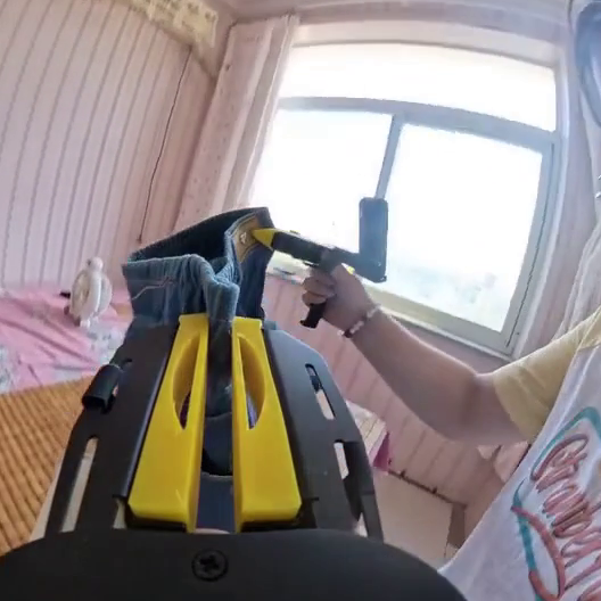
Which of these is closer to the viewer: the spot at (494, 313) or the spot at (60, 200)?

the spot at (60, 200)

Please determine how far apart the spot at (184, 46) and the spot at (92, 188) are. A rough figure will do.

1.5 m

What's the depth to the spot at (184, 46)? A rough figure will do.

2.1 m

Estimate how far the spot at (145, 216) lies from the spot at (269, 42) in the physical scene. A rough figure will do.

1.9 m

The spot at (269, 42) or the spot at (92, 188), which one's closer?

the spot at (92, 188)

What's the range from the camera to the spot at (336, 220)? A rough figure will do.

2.5 m

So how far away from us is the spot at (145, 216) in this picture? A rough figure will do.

2.4 m

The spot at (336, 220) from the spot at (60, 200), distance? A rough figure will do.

2.1 m

